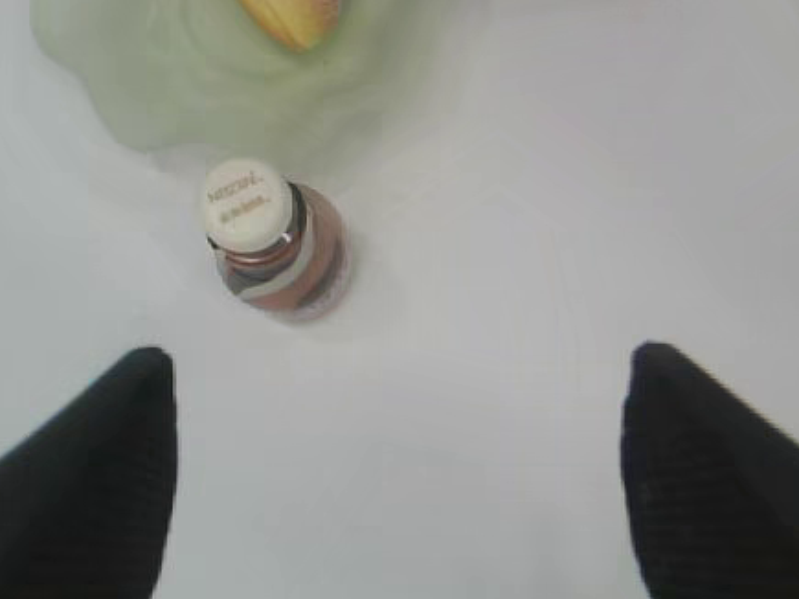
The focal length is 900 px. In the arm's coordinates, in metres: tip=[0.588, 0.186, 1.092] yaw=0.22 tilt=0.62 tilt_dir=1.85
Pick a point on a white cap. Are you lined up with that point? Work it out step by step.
White cap: pixel (245, 192)
Spot straight below the gripper: (416, 404)
Gap right in the picture ≈ -0.057 m
Gap up in the picture ≈ 0.069 m
Picture right, in the arm's axes = (cos(yaw), sin(yaw)) = (cos(0.22), sin(0.22)) = (0.976, 0.218)
Picture up, in the arm's axes = (-sin(yaw), cos(yaw)) = (-0.218, 0.976)
Move = gap right × picture right + gap up × picture up = -0.057 × (0.976, 0.218) + 0.069 × (-0.218, 0.976) = (-0.071, 0.055) m
Target = tip + move = (0.588, 0.186) + (-0.071, 0.055) = (0.517, 0.241) m
Distance to move = √((-0.071)² + 0.055²) = 0.090 m
Lined up (within 0.02 m)? 0.090 ≥ 0.02, so no
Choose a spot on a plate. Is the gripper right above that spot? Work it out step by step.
Plate: pixel (135, 10)
Spot straight below the gripper: (416, 404)
Gap right in the picture ≈ -0.152 m
Gap up in the picture ≈ 0.203 m
Picture right, in the arm's axes = (cos(yaw), sin(yaw)) = (cos(0.22), sin(0.22)) = (0.976, 0.218)
Picture up, in the arm's axes = (-sin(yaw), cos(yaw)) = (-0.218, 0.976)
Move = gap right × picture right + gap up × picture up = -0.152 × (0.976, 0.218) + 0.203 × (-0.218, 0.976) = (-0.193, 0.165) m
Target = tip + move = (0.588, 0.186) + (-0.193, 0.165) = (0.395, 0.351) m
Distance to move = √((-0.193)² + 0.165²) = 0.254 m
Lined up (within 0.02 m)? 0.254 ≥ 0.02, so no
